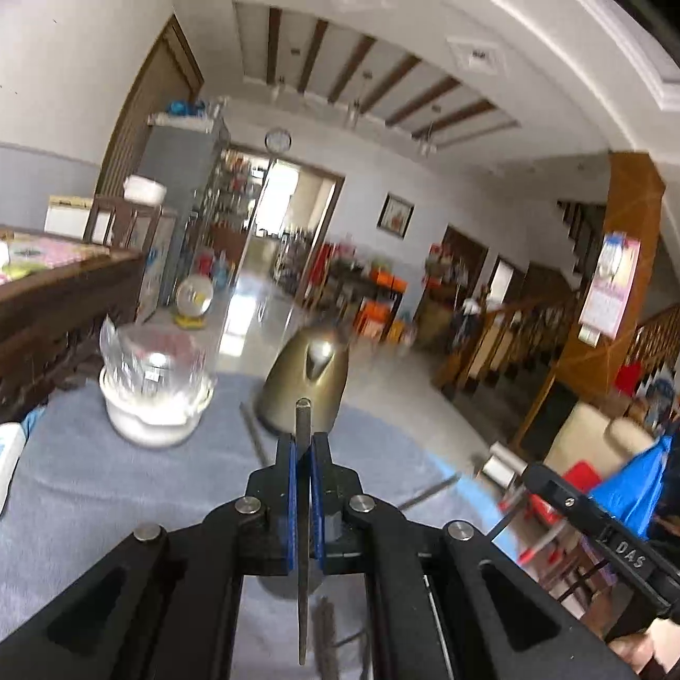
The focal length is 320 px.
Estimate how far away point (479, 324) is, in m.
2.80
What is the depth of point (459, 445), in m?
2.11
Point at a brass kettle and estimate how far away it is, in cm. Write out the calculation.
Location: (310, 366)
Edges: (271, 368), (342, 392)
Size in pixels = √((342 − 271)² + (392 − 368)²) = 75 px
True size ≈ 13.4 cm
Distance from the camera = focal length × true size ÷ size in pixels = 320 × 13.4 ÷ 75 = 57.2 cm
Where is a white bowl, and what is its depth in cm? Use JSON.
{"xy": [154, 428], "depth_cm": 40.8}
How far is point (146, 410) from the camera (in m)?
0.39
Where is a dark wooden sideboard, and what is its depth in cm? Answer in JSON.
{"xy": [25, 360], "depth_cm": 36.1}
